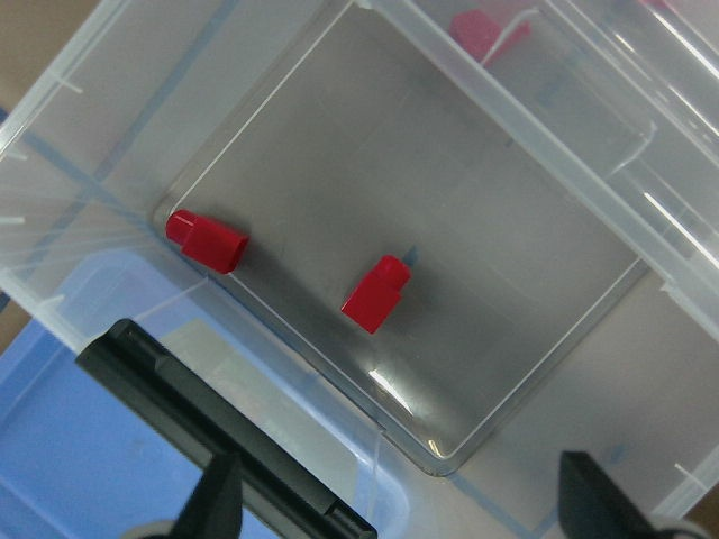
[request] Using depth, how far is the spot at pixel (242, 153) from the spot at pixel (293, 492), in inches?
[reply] They're about 10.3 inches apart.
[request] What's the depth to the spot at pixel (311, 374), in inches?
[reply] It's roughly 16.6 inches from the lens.
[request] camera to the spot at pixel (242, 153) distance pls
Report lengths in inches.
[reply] Looks like 16.3 inches.
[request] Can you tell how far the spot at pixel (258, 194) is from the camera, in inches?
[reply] Its depth is about 16.4 inches.
